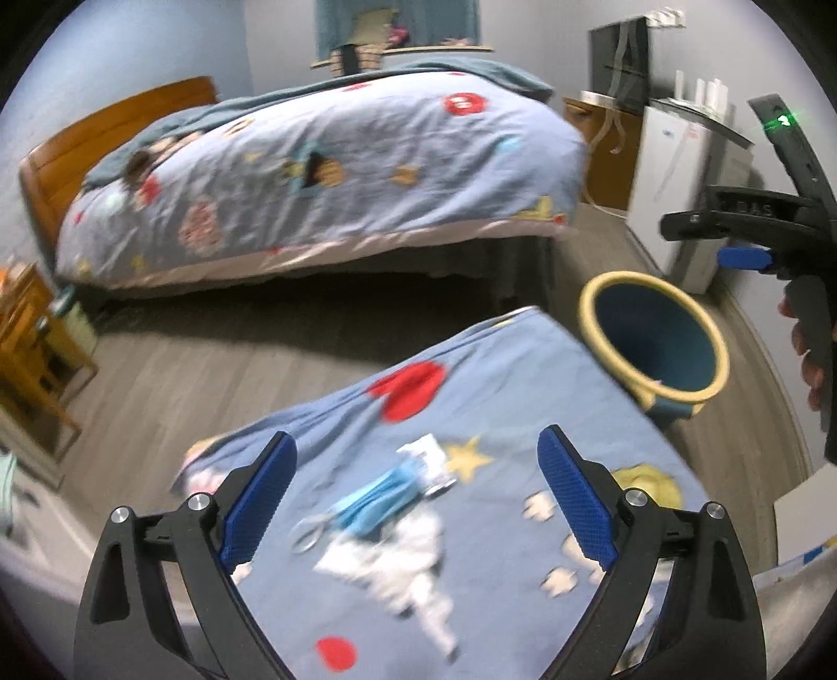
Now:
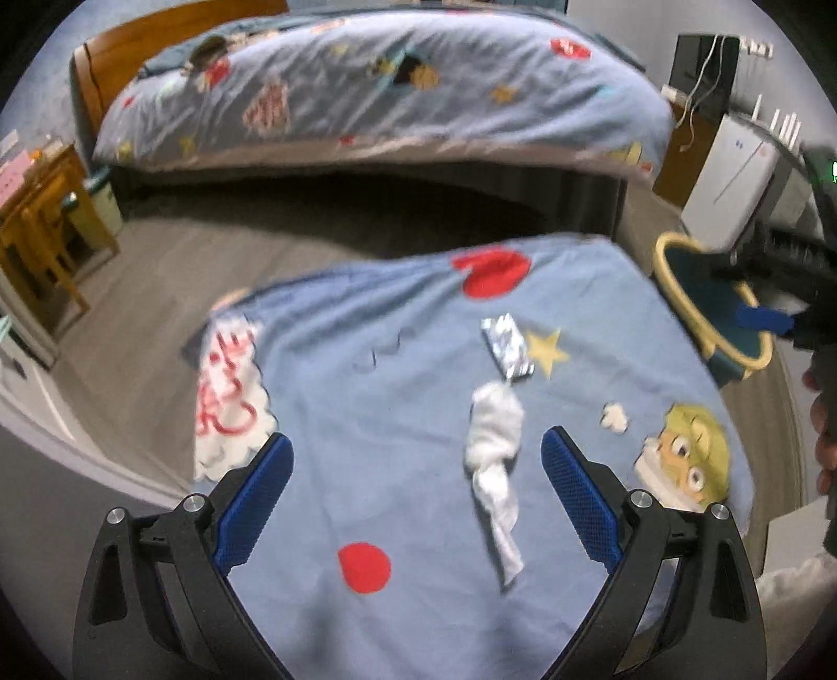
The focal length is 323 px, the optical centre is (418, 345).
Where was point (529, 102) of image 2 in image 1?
[432, 177]
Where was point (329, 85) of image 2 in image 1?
[248, 196]
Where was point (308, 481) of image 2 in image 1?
[284, 597]
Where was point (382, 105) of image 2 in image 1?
[299, 210]
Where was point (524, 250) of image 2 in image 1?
[440, 355]
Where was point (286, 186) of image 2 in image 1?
[238, 290]
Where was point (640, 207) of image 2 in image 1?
[583, 226]
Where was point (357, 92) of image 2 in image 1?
[274, 200]
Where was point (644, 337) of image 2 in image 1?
[572, 412]
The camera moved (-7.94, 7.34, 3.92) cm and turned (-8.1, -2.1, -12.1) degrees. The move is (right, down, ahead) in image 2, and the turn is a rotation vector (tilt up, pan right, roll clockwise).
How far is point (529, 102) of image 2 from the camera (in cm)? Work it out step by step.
Same point in image 1: (432, 177)
Lens distortion: too large to triangulate
Depth by eye ≈ 39.5 cm
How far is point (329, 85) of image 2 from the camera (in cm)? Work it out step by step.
Same point in image 1: (248, 196)
Lens distortion: too large to triangulate
Depth by eye ≈ 48.8 cm
